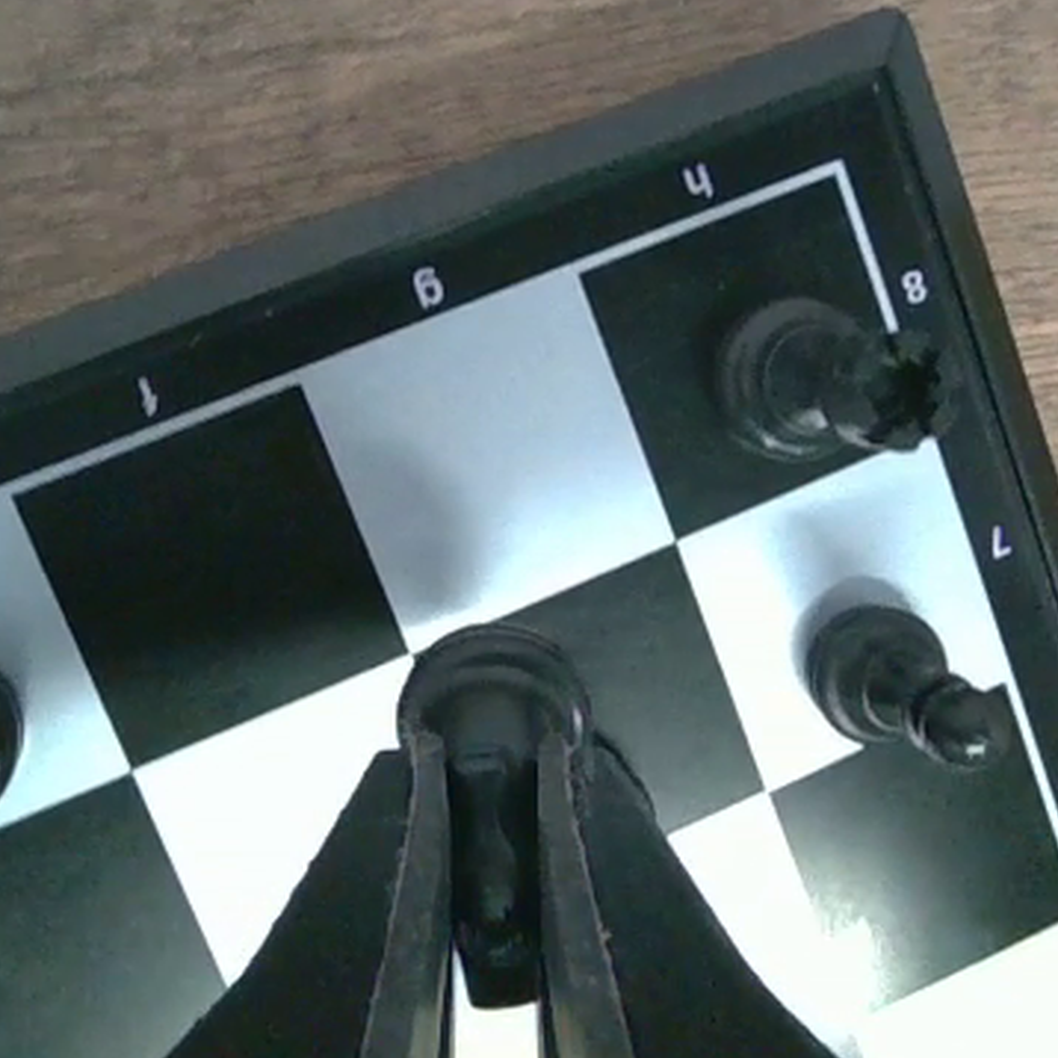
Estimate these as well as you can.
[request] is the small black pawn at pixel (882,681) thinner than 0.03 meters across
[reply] Yes
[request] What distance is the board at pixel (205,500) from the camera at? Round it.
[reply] 0.12 meters
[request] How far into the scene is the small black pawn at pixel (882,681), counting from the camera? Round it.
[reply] 0.13 meters
